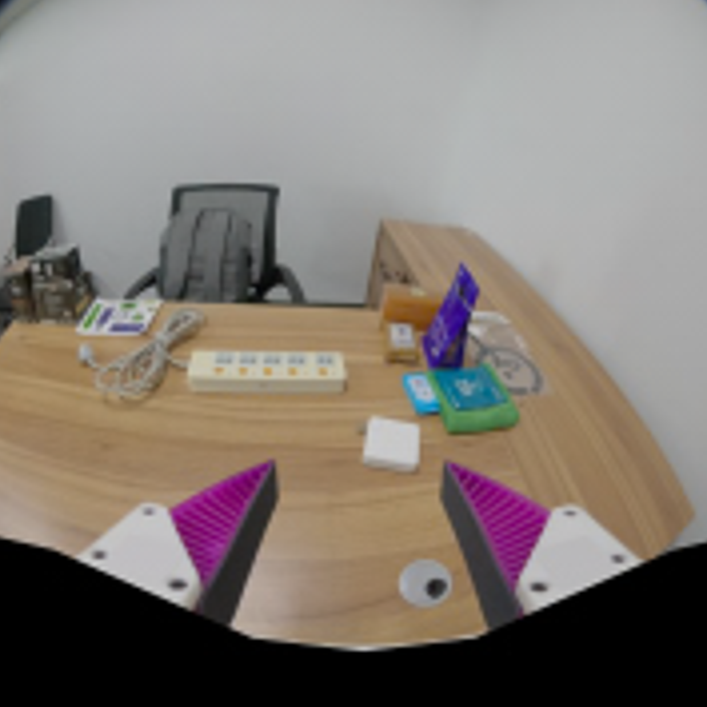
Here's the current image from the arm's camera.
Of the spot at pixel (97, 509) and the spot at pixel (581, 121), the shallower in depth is the spot at pixel (97, 509).
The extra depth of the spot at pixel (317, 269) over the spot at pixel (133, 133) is 70.1cm.
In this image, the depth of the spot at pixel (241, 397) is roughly 55.0cm.
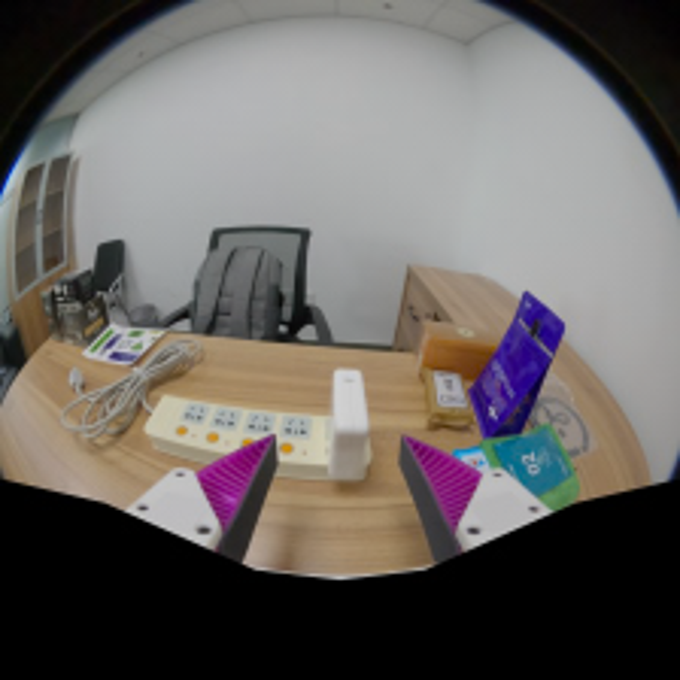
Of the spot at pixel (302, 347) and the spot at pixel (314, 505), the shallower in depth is the spot at pixel (314, 505).
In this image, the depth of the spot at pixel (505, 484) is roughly 8.2cm.
